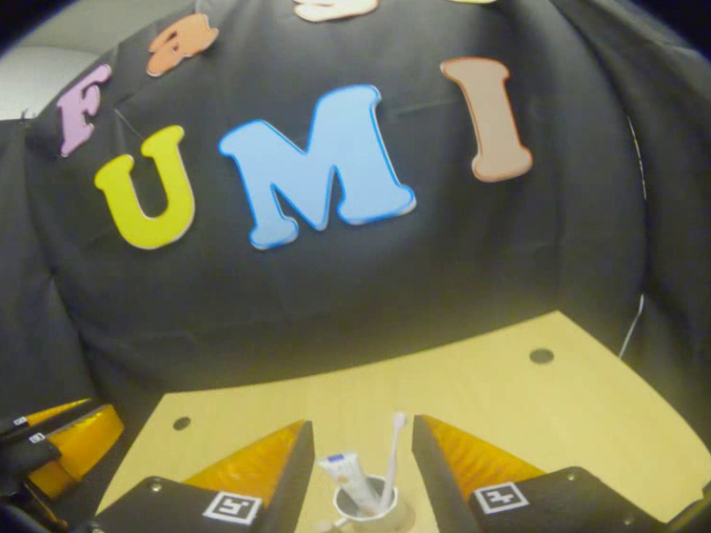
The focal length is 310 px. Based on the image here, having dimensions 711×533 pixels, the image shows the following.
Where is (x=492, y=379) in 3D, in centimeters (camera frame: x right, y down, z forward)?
(26.2, 23.0, 51.5)

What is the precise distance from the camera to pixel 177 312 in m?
0.689

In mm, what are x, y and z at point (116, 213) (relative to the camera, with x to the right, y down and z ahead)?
(-616, -189, 638)

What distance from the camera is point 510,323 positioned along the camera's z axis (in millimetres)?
659

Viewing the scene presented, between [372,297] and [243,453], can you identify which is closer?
[243,453]

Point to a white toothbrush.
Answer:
[394,450]

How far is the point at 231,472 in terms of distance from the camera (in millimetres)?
78

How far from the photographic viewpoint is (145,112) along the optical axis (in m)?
0.565

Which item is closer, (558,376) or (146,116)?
(558,376)

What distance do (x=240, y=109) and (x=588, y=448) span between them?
0.906 m

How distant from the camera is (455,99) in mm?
507

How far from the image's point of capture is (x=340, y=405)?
55.8 cm

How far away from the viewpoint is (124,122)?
1.881 feet

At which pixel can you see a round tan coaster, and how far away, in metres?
[406, 522], 0.256 metres

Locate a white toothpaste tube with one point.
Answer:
[345,473]

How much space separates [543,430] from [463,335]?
33.2cm

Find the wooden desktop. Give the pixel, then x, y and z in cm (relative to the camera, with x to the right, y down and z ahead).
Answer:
(562, 417), at (33.1, 24.7, 35.5)

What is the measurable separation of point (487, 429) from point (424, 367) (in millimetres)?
239

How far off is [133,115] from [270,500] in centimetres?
91.9

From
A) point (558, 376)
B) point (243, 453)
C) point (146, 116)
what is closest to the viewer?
point (243, 453)

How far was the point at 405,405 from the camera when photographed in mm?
510
